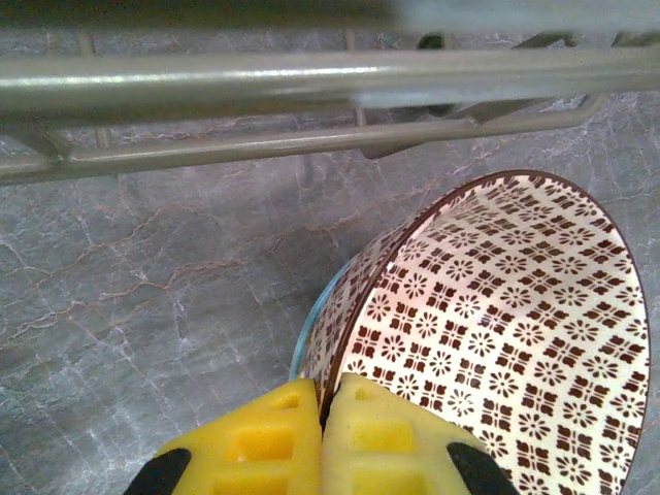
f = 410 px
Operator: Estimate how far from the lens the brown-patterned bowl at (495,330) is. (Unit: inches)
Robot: 6 inches
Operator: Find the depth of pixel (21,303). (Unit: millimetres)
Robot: 147 millimetres
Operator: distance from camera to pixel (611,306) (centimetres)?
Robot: 13 centimetres
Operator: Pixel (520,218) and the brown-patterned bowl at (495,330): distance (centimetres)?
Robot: 5 centimetres
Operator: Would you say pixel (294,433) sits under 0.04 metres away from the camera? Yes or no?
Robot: No
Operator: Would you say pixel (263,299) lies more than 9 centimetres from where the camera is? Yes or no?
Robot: Yes
